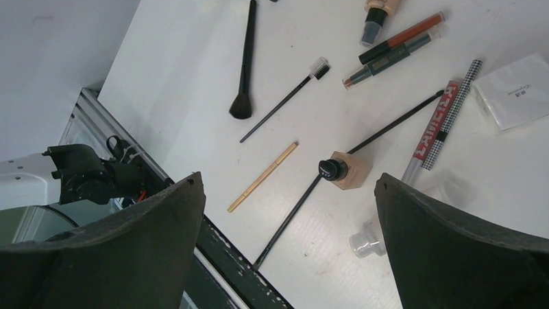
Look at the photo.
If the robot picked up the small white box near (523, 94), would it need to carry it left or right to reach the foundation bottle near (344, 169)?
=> Left.
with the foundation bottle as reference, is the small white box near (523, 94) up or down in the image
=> Up.
